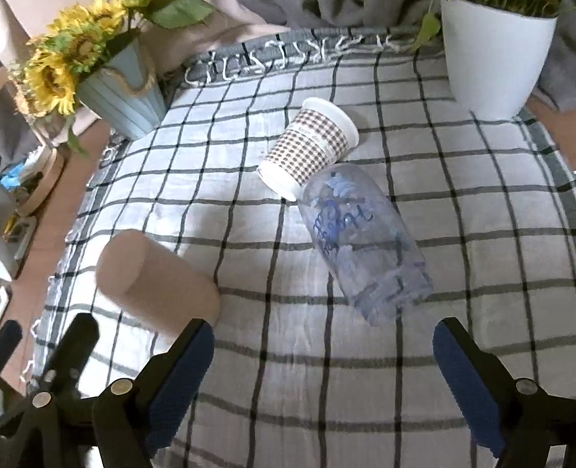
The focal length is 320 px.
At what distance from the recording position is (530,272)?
21.9 cm

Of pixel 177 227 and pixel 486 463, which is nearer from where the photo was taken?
pixel 486 463

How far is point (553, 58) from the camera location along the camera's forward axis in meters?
0.269

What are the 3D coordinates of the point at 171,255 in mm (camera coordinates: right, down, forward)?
(-94, 17, 242)

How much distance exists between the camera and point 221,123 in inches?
17.61

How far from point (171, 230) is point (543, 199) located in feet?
1.381

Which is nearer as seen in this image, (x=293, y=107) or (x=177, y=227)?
(x=177, y=227)

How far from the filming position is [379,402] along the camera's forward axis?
0.689ft

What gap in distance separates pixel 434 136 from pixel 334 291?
0.216 metres

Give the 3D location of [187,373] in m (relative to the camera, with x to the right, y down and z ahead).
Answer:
(-0.032, 0.043, 0.088)

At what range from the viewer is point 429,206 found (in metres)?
0.283

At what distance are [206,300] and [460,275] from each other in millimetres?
225

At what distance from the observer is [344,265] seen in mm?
219

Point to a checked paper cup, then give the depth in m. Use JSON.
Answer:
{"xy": [309, 154], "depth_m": 0.295}

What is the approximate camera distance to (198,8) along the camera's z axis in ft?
1.252

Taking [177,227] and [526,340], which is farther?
[177,227]

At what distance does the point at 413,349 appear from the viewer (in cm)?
22.4

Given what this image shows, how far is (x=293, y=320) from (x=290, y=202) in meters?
0.126
